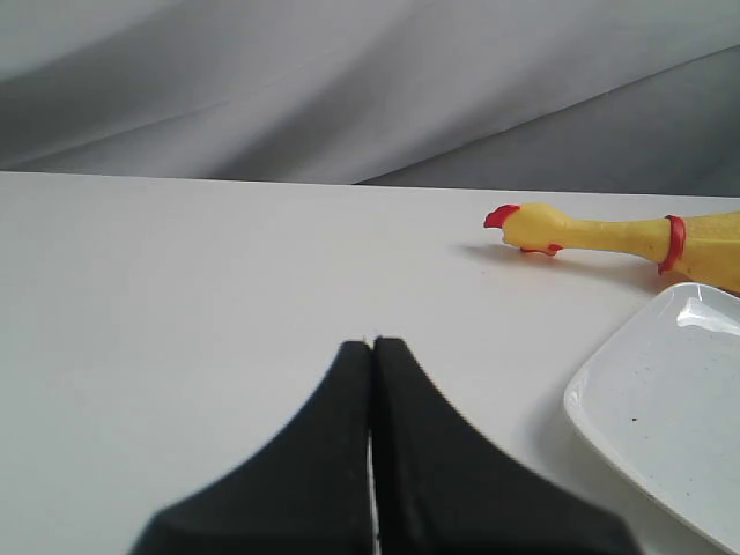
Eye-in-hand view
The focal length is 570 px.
Checking alignment with the chicken: does the arm go left or right?
right
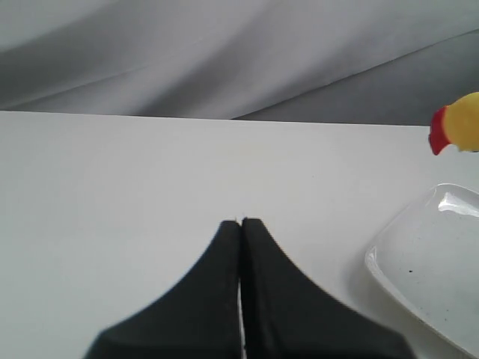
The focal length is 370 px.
Checking alignment with the plate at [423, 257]: does the arm go left or right?
right
